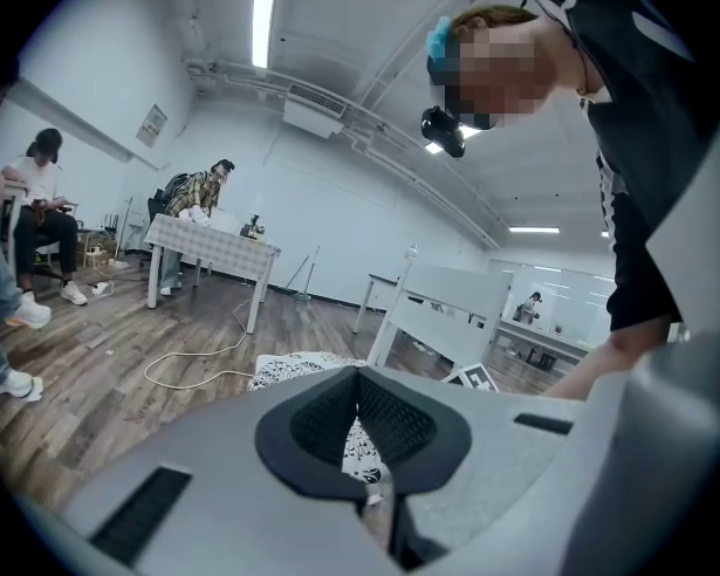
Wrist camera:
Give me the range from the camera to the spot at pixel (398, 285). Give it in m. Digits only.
0.64
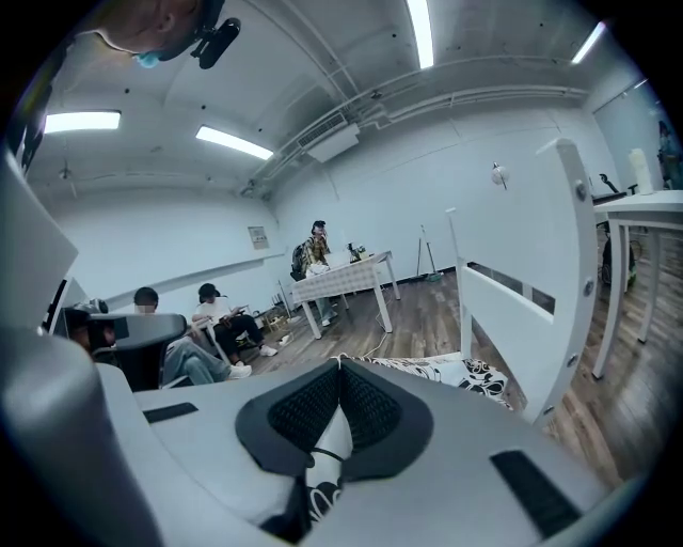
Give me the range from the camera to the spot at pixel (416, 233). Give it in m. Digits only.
2.75
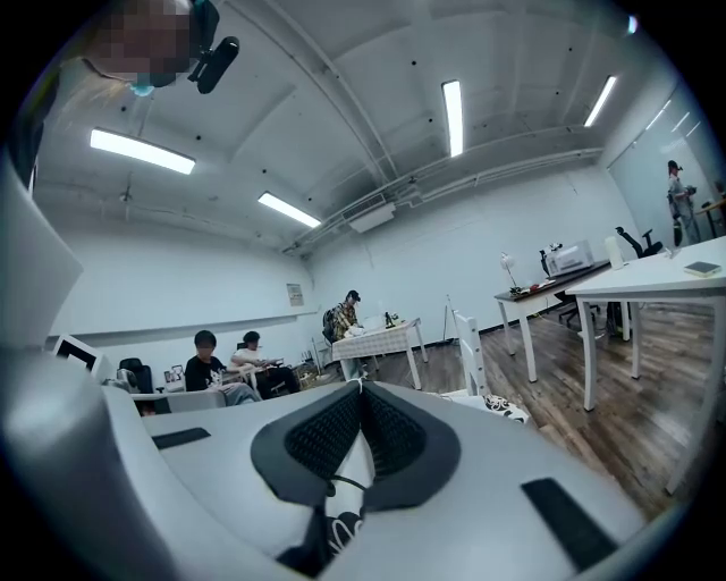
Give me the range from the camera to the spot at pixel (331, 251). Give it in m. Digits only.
4.36
